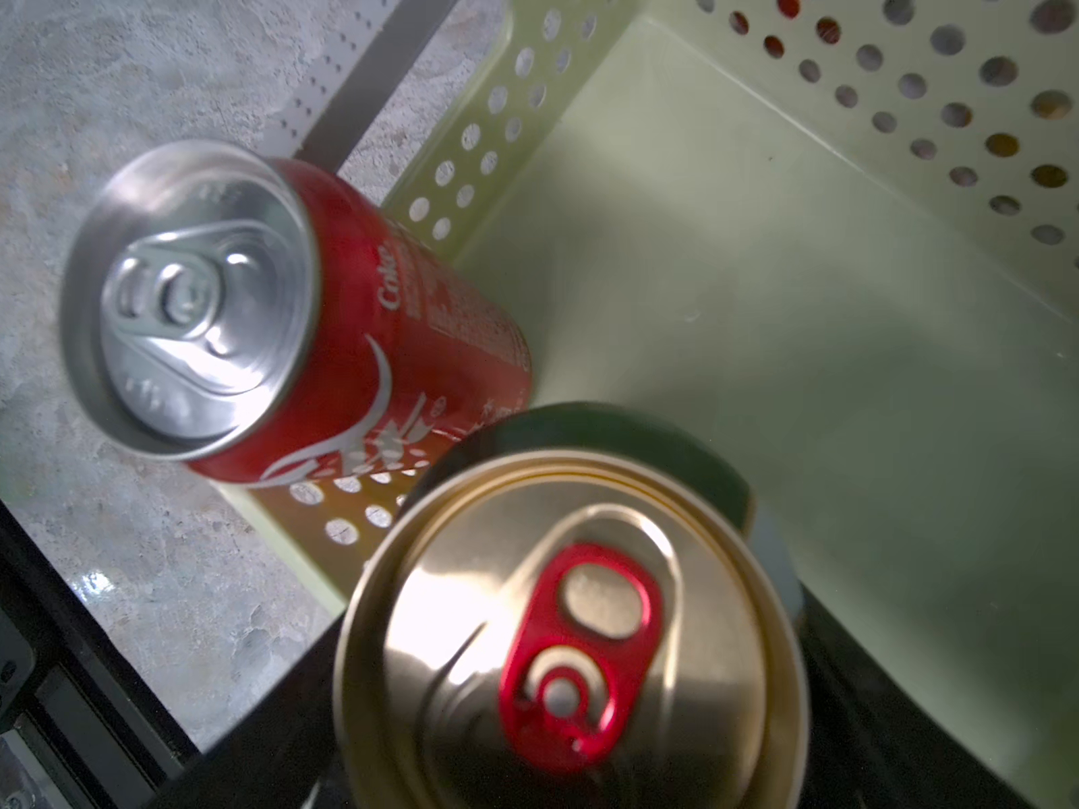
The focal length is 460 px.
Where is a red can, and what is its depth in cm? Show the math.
Position in the image: (339, 336)
Edge pixels: (240, 485), (350, 185)
Size in the image = √((350 − 240)² + (485 − 185)²) = 320 px
Actual size ≈ 5.8 cm
Depth = focal length × actual size / size in the image = 460 × 5.8 / 320 = 8.3 cm
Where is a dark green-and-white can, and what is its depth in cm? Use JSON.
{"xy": [570, 630], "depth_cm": 6.3}
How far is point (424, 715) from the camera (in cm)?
6.5
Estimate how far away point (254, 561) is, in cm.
19.7
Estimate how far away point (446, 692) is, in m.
0.065
